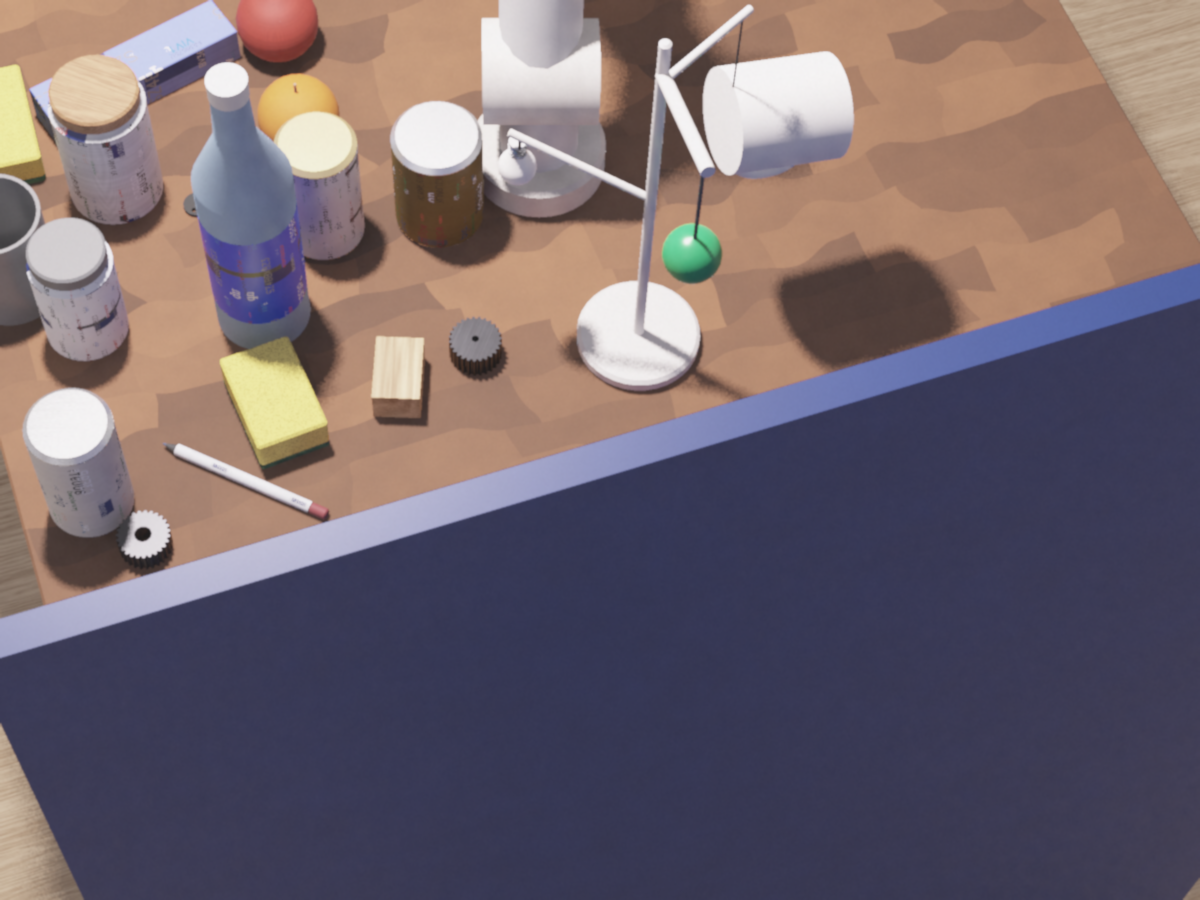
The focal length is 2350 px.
<question>How far are pixel x=44, y=86 and the can near x=437, y=174 from each other, in m? Format: JSON</question>
<answer>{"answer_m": 0.37}</answer>
<question>Okay, how far behind the bottle near x=248, y=220 does pixel x=15, y=562 sit, in m? Format: JSON</question>
<answer>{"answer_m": 1.06}</answer>
<question>How far away does pixel x=44, y=86 sit from the point where this was shot, in m? Format: JSON</question>
<answer>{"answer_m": 1.98}</answer>
<question>Determine the distance from the bottle near x=248, y=220 to the ball near x=692, y=254. (Unit: m) Format: JSON</question>
<answer>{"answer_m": 0.34}</answer>
<question>Out of pixel x=562, y=457 and the can near x=437, y=174, which is closer in? Format: JSON</question>
<answer>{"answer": "pixel x=562, y=457"}</answer>
<question>Depth-wise, which is further back, pixel x=0, y=467 or the ball near x=692, y=254? Format: JSON</question>
<answer>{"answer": "pixel x=0, y=467"}</answer>
